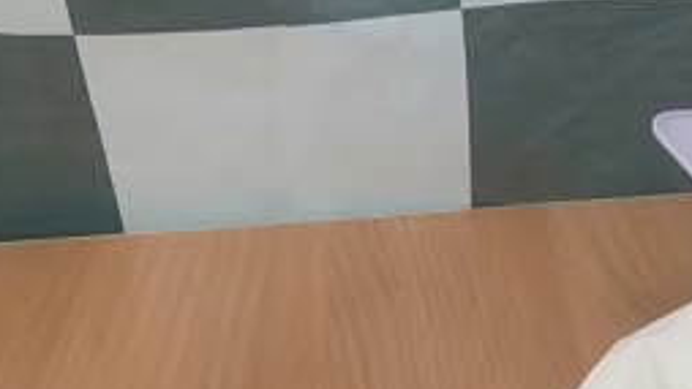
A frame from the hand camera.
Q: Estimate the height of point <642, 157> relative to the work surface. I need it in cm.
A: approx. 2.3 cm
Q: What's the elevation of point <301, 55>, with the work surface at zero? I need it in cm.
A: approx. 8.1 cm
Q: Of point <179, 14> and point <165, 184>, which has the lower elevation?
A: point <165, 184>
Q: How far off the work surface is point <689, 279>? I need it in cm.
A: approx. 0.0 cm
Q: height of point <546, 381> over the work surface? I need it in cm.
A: approx. 0.0 cm
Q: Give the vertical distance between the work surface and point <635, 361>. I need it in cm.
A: approx. 6.1 cm
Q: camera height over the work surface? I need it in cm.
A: approx. 23.5 cm
